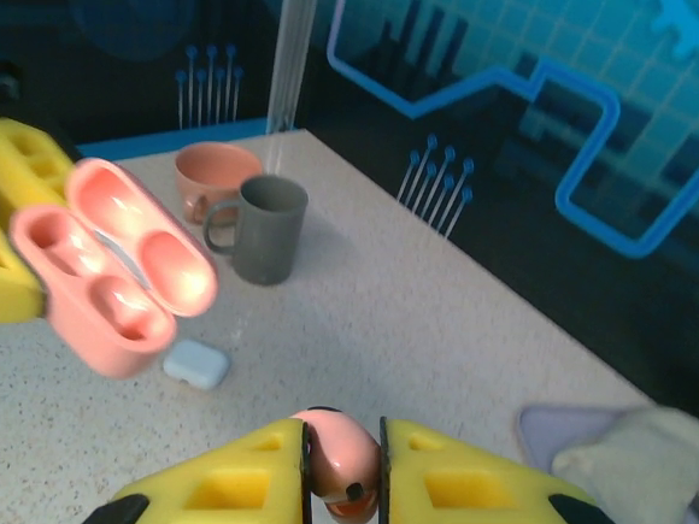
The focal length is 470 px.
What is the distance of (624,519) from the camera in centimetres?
44.6

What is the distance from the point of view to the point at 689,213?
527mm

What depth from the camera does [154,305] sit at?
0.487ft

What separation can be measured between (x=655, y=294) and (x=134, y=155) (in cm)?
76.5

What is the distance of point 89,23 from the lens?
0.645m

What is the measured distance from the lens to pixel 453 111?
2.295ft

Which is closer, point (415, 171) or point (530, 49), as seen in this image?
point (530, 49)

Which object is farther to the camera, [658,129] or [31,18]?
[31,18]

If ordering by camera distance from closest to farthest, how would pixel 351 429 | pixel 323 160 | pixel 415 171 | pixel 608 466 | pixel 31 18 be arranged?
pixel 351 429
pixel 608 466
pixel 31 18
pixel 415 171
pixel 323 160

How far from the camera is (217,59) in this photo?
81.1 cm

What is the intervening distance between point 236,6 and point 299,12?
0.116 metres

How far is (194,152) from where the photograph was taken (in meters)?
0.645

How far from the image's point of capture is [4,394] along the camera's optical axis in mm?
405

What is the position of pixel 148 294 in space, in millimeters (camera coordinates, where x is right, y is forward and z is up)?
(-64, 149, -10)

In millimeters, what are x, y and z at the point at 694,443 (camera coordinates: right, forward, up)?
(368, 505, -194)

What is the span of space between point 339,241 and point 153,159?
1.063ft

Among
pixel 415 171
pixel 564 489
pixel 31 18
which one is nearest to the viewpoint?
pixel 564 489

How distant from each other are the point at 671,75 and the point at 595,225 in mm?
182

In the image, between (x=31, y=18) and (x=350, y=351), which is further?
(x=31, y=18)

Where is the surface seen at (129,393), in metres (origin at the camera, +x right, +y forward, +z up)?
(-0.208, 0.437, -0.124)

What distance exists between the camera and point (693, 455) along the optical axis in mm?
497

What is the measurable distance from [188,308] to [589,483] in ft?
1.529
